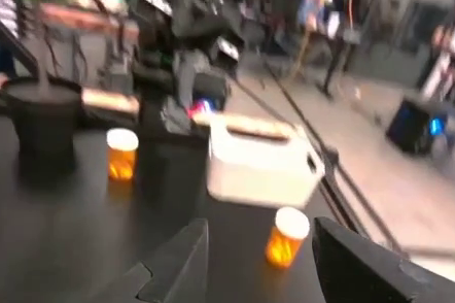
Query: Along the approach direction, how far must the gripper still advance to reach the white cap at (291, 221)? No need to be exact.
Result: Around 0.31 meters to go.
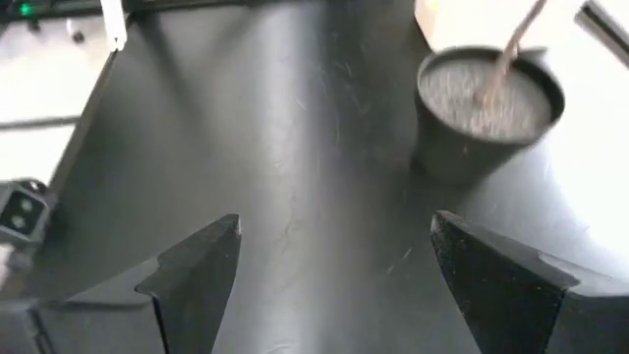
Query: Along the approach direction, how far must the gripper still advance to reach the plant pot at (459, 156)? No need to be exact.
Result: Around 0.17 meters to go.
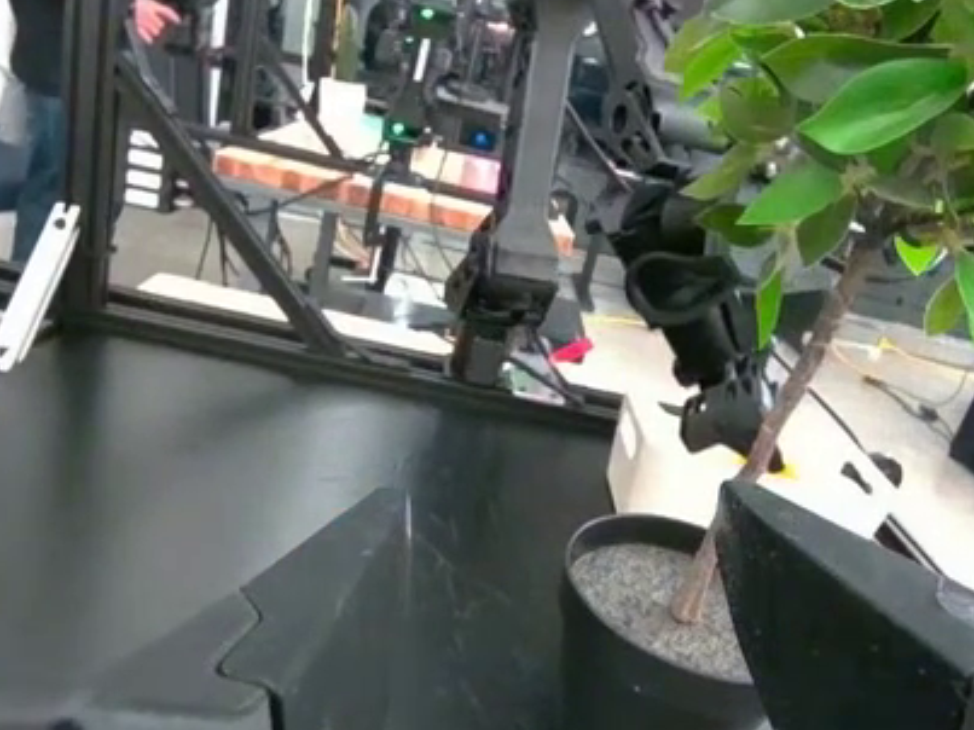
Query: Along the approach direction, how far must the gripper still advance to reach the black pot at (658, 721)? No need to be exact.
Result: Around 0.16 meters to go.
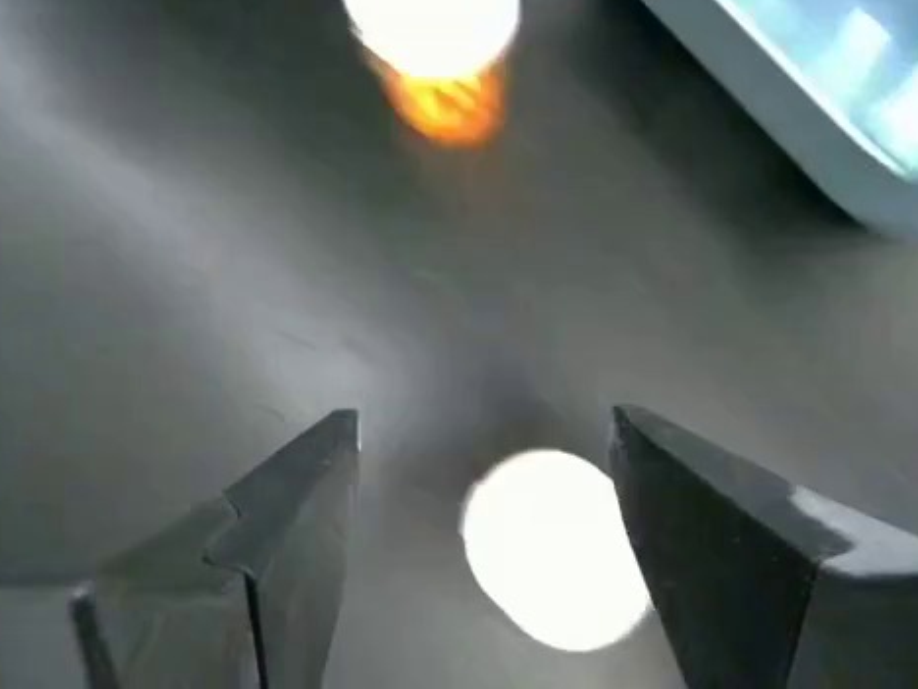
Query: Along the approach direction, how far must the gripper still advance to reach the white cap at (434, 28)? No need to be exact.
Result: Around 0.12 meters to go.
